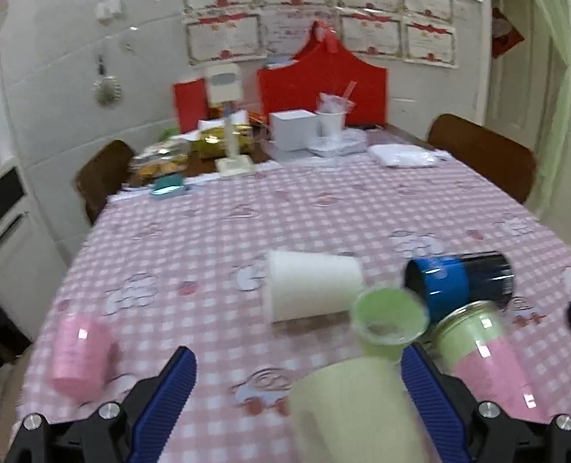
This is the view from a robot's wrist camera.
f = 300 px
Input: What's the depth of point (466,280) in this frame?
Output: Somewhere near 23.0 centimetres.
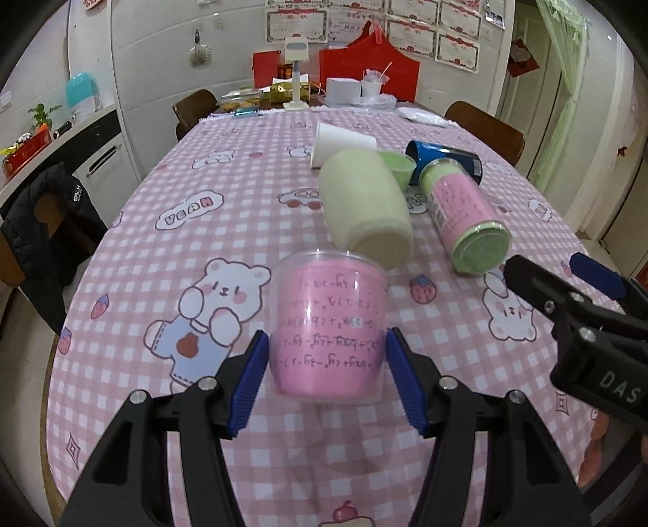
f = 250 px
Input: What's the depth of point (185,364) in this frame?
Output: Somewhere near 15.8 centimetres.
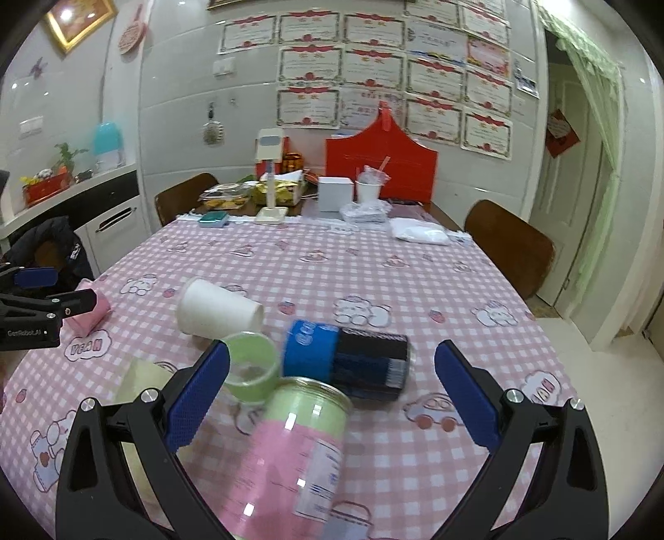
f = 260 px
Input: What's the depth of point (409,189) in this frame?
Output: Somewhere near 88.5 centimetres.
